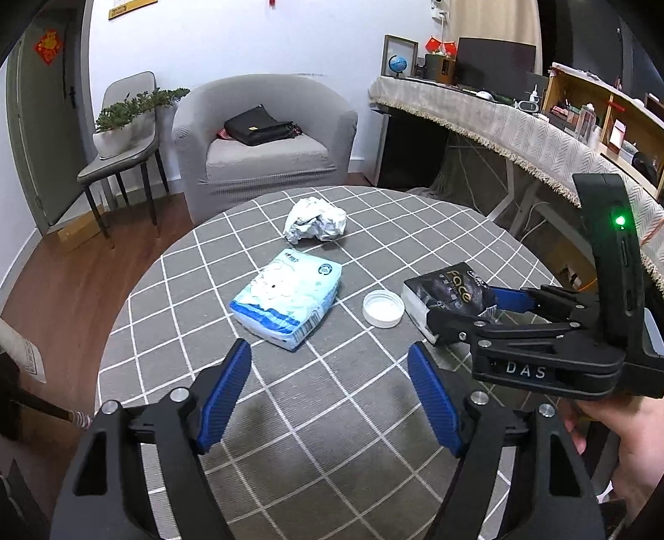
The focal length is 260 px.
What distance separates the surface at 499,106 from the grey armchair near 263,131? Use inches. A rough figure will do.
Best guess: 37 inches.
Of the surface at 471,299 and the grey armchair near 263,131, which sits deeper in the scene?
That's the grey armchair near 263,131.
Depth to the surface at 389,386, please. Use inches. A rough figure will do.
Roughly 6 inches from the viewpoint.
